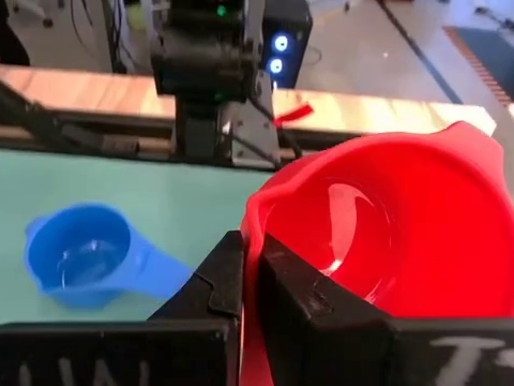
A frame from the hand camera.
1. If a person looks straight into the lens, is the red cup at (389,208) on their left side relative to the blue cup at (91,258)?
yes
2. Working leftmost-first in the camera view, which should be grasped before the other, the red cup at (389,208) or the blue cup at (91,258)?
the blue cup
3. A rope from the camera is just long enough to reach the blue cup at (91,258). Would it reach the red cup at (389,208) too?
yes
